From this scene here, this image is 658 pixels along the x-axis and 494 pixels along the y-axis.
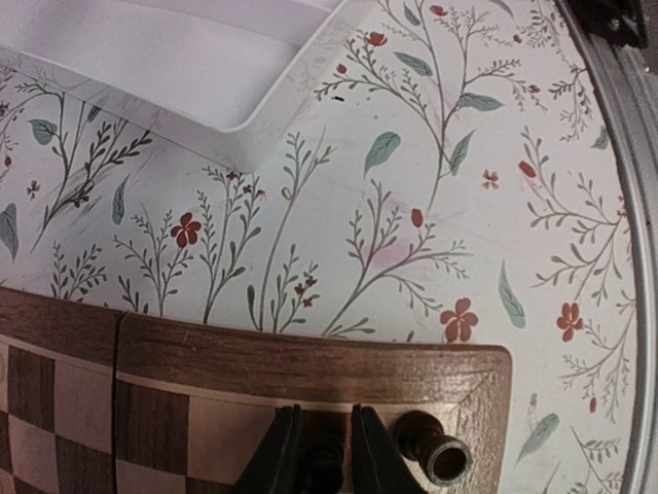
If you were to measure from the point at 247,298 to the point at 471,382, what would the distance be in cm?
9.1

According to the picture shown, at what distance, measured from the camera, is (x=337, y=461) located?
0.290 ft

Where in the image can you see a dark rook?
[440,451]

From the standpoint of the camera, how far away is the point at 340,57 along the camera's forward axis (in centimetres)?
16.8

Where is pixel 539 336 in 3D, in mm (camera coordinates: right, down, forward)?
(99, 43, 138)

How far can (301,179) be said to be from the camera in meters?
0.150

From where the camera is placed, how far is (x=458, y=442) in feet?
0.252

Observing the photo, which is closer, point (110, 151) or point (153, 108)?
point (153, 108)

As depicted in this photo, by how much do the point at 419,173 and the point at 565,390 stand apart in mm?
128

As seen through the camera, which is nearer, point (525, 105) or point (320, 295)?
point (320, 295)

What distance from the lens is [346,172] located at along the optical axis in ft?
0.499

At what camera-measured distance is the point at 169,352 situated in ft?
0.349

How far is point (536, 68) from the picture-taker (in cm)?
17.7

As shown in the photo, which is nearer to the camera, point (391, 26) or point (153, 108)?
point (153, 108)

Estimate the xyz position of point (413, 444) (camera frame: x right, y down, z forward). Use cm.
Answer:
(2.6, 6.0, 9.1)

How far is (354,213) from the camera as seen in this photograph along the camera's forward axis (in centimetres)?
14.8

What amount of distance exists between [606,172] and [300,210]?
0.599 feet

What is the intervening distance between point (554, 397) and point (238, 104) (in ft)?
0.680
